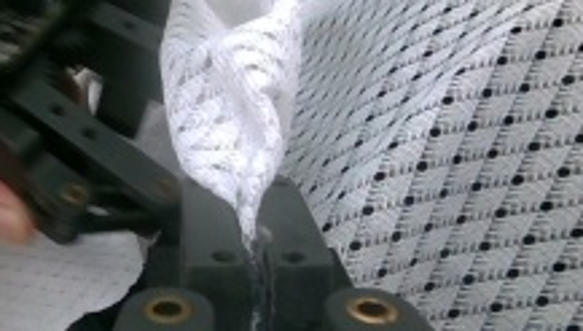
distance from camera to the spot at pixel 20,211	14 cm
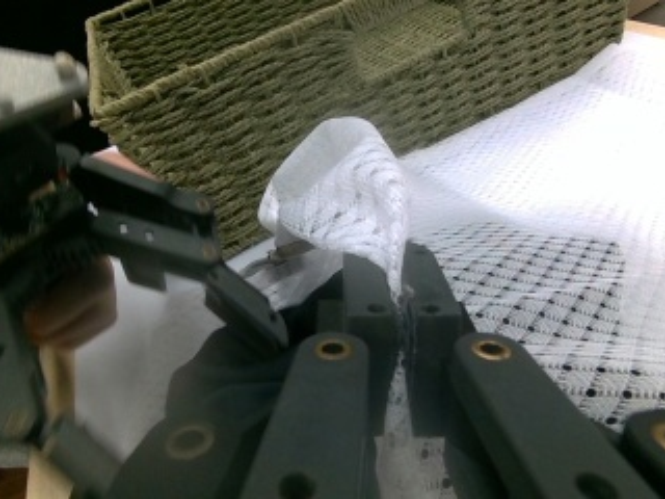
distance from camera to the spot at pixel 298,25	25 cm
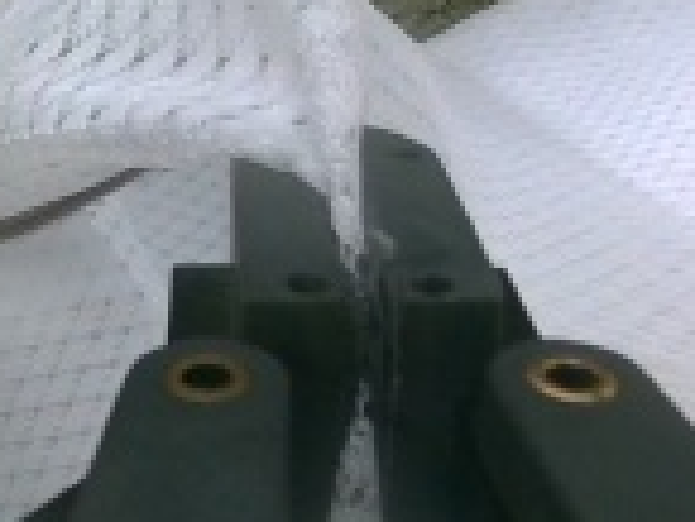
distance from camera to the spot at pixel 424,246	9 cm
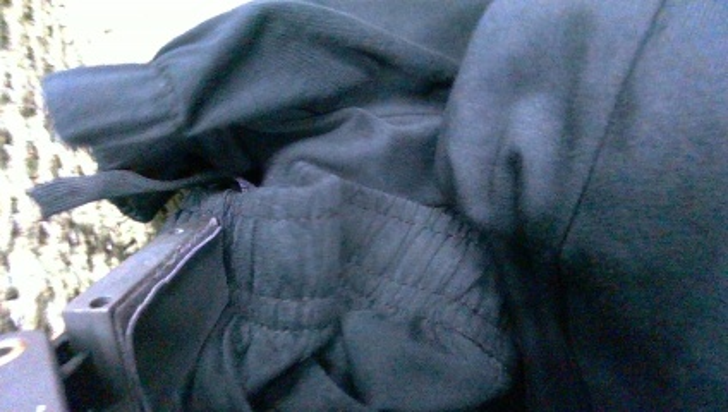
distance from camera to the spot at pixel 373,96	10 cm
